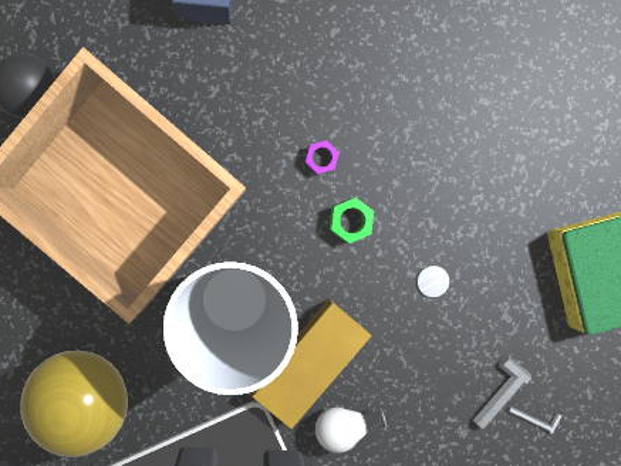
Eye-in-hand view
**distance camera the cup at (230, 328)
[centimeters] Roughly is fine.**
The depth is 45 centimeters.

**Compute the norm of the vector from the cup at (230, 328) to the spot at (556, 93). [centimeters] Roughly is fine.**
26 centimeters

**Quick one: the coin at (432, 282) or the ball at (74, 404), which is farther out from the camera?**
The coin, I'd say.

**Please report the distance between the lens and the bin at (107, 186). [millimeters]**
I'd estimate 443 millimeters.

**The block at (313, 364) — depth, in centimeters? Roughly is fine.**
It's about 44 centimeters away.

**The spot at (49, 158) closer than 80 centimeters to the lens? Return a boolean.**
True

